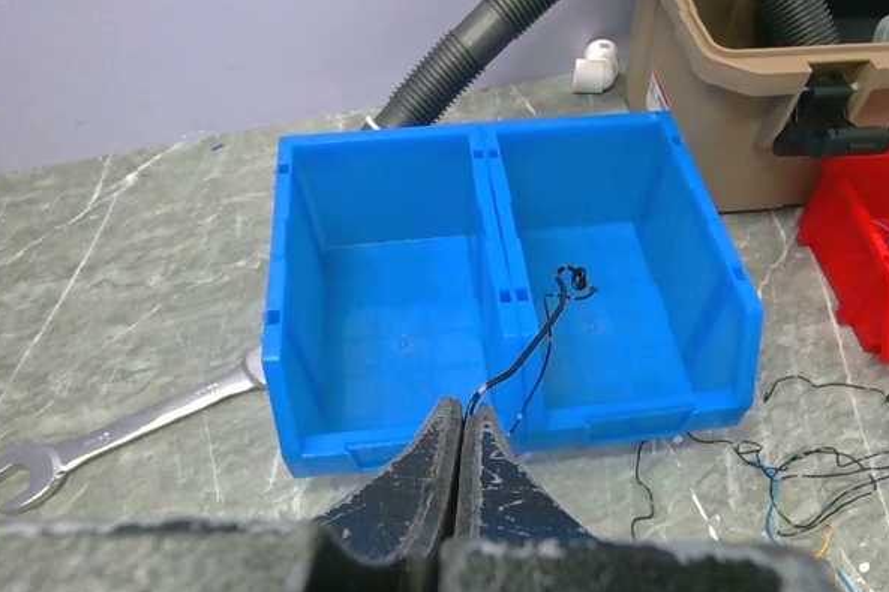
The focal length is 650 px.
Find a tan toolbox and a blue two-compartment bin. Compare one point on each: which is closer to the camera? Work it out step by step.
Tan toolbox: at (729, 83), depth ~ 45.6 cm
Blue two-compartment bin: at (434, 218), depth ~ 55.4 cm
Comparison: 45.6 < 55.4
Closer: tan toolbox
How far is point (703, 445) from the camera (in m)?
0.469
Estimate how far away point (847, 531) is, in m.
0.435
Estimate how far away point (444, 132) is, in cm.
49.1
